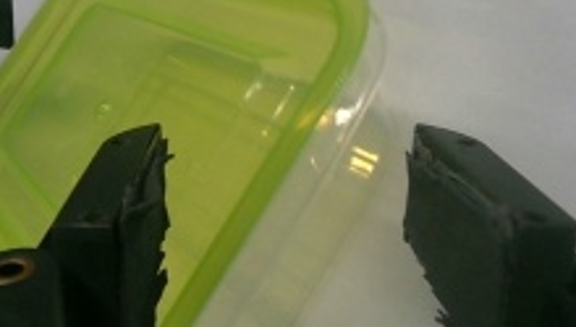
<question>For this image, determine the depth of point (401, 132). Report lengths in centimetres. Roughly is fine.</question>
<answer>That's 16 centimetres.</answer>
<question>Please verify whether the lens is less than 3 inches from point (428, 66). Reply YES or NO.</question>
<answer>NO</answer>
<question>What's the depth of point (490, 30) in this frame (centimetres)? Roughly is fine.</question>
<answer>Roughly 16 centimetres from the viewpoint.</answer>
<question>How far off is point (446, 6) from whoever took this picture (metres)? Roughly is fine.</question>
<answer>Around 0.17 metres.</answer>
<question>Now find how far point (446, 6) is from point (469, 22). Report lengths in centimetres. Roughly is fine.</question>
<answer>It comes to 1 centimetre.</answer>
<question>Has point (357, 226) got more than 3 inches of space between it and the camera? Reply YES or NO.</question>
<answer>YES</answer>
